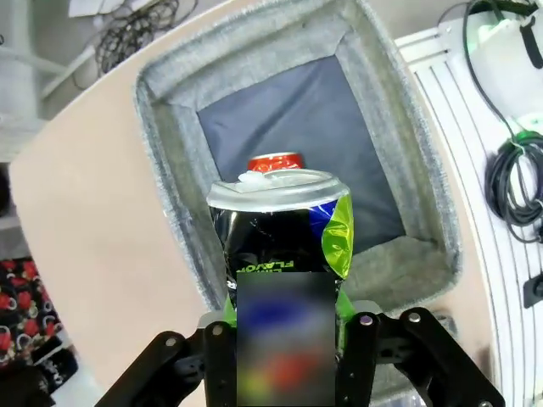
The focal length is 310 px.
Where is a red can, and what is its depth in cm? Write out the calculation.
Pixel: (277, 160)
Edge pixels: (247, 165), (302, 159)
Apparent span = √((302 − 247)² + (165 − 159)²) = 55 px
Actual span ≈ 5.1 cm
Depth = focal length × actual span ÷ apparent span = 310 × 5.1 ÷ 55 = 28.7 cm
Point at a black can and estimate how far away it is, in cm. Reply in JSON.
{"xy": [280, 229], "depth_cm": 10.5}
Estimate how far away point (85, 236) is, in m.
0.363
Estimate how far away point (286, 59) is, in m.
0.291
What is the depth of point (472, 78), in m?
0.375
